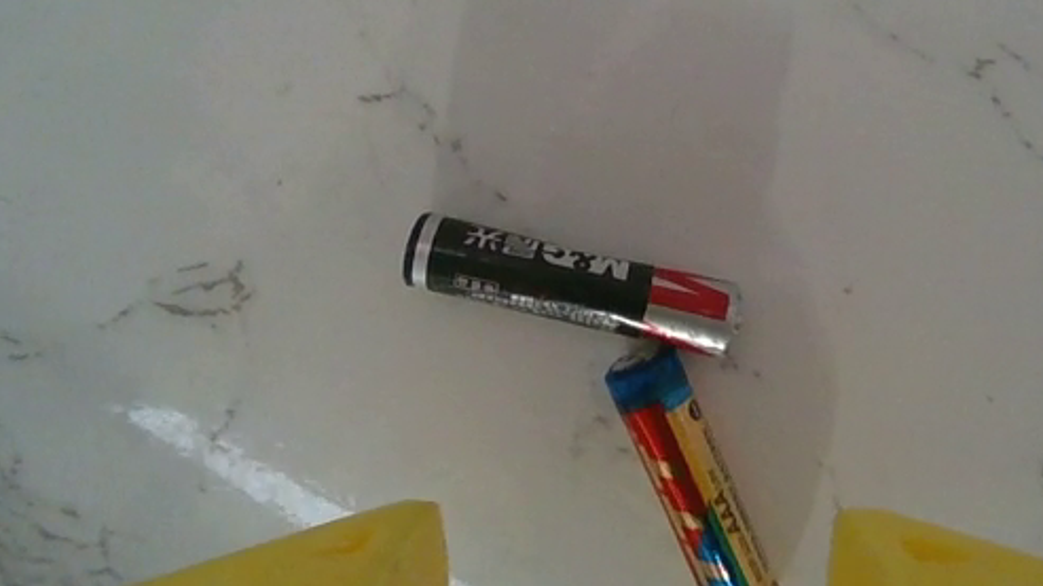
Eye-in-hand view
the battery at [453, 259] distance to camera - 104 millimeters
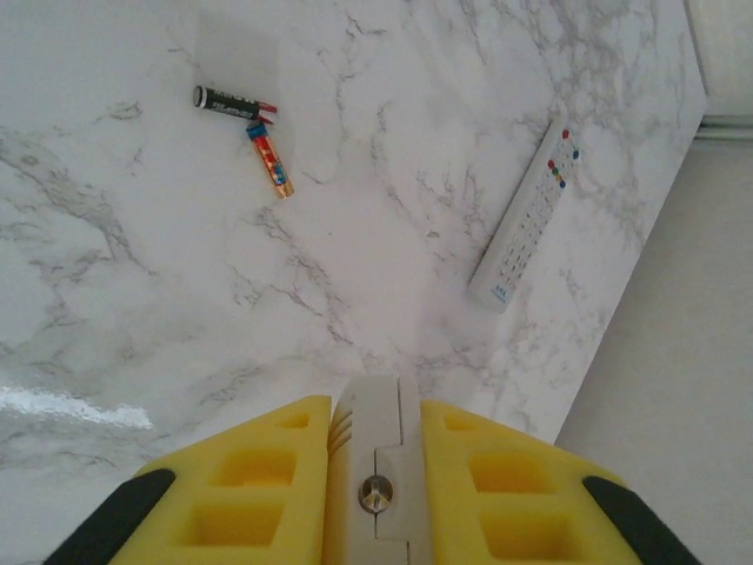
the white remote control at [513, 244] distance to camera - 398 millimeters
